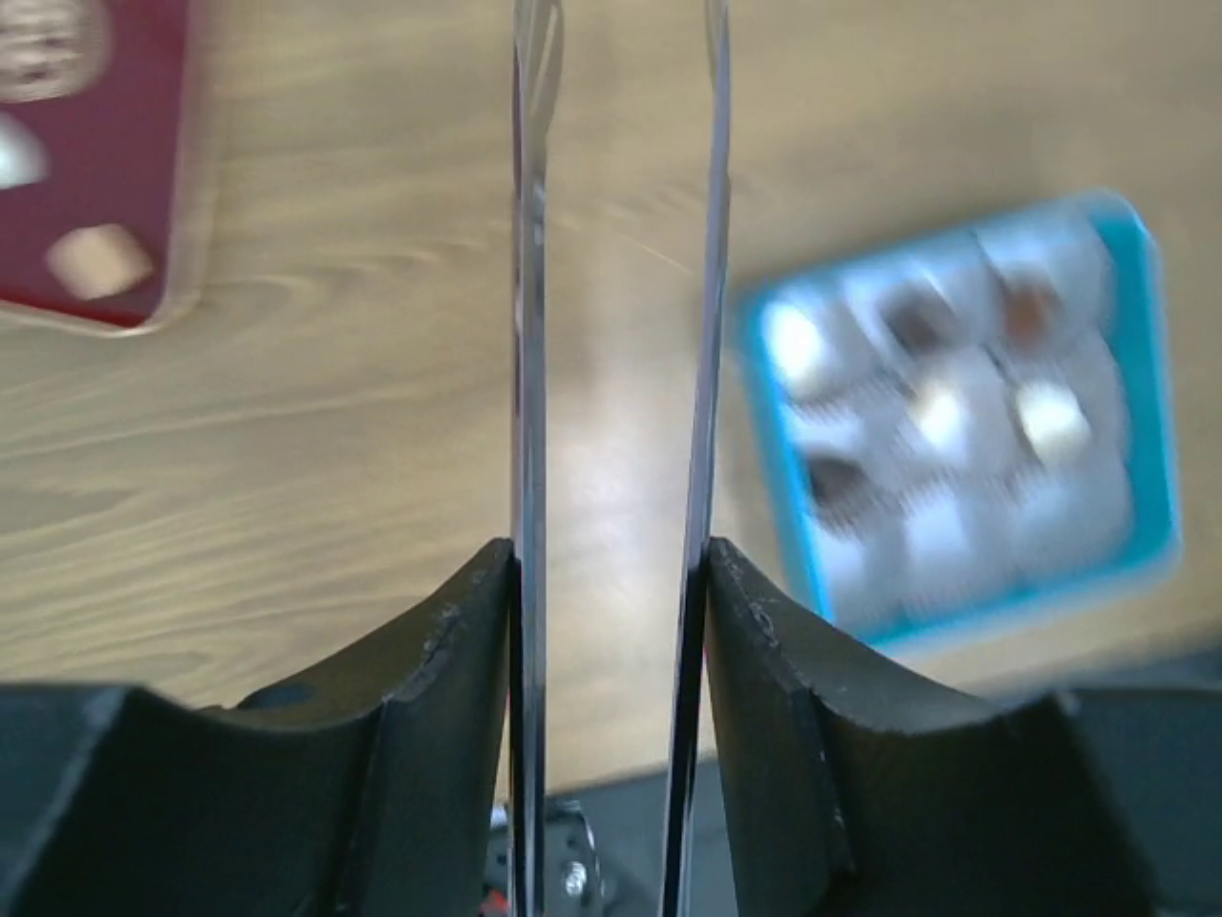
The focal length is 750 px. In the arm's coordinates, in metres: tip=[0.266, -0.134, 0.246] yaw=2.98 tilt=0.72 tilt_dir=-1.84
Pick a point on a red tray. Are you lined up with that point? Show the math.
Red tray: pixel (100, 75)
Going straight down, the gripper lands at: (570, 421)
Gap right in the image ≈ -0.209 m
Gap up in the image ≈ 0.159 m
Image right, in the arm's axes = (cos(yaw), sin(yaw)) = (cos(2.98), sin(2.98)) = (-0.987, 0.161)
Image up, in the arm's axes = (-sin(yaw), cos(yaw)) = (-0.161, -0.987)
Move = gap right × image right + gap up × image up = -0.209 × (-0.987, 0.161) + 0.159 × (-0.161, -0.987) = (0.181, -0.191) m
Target = tip + move = (0.266, -0.134) + (0.181, -0.191) = (0.447, -0.325) m
Distance to move = √(0.181² + (-0.191)²) = 0.263 m
Lined up (within 0.02 m)? 0.263 ≥ 0.02, so no
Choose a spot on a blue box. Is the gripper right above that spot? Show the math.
Blue box: pixel (1138, 329)
Going straight down, the gripper lands at: (570, 421)
Gap right in the image ≈ 0.273 m
Gap up in the image ≈ 0.046 m
Image right, in the arm's axes = (cos(yaw), sin(yaw)) = (cos(2.98), sin(2.98)) = (-0.987, 0.161)
Image up, in the arm's axes = (-sin(yaw), cos(yaw)) = (-0.161, -0.987)
Move = gap right × image right + gap up × image up = 0.273 × (-0.987, 0.161) + 0.046 × (-0.161, -0.987) = (-0.277, -0.001) m
Target = tip + move = (0.266, -0.134) + (-0.277, -0.001) = (-0.011, -0.135) m
Distance to move = √((-0.277)² + (-0.001)²) = 0.277 m
Lined up (within 0.02 m)? 0.277 ≥ 0.02, so no
